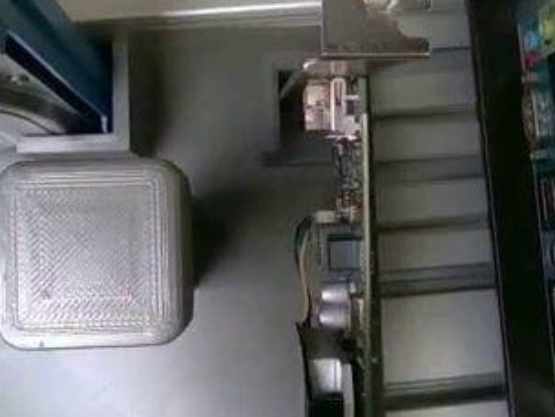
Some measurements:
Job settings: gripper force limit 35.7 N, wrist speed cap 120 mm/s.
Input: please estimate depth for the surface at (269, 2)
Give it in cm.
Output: 25.8 centimeters
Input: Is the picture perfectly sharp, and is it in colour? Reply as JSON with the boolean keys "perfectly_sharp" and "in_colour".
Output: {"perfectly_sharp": false, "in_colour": true}
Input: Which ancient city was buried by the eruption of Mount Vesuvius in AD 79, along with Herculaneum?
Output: Pompeii
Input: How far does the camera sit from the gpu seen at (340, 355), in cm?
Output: 17.1 centimeters
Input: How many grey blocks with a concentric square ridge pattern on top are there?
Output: There is one such block.
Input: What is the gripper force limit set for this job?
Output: The gripper force limit is 35.7 N.
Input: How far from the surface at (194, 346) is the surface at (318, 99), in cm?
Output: 11.2 centimeters
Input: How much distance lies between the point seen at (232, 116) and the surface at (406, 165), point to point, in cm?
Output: 6.4 centimeters
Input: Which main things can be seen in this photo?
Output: A grey block with a ridged square pattern, a circuit board seen edge-on with a metal bracket, a slatted grey panel, and a blue part at the top left are in view.
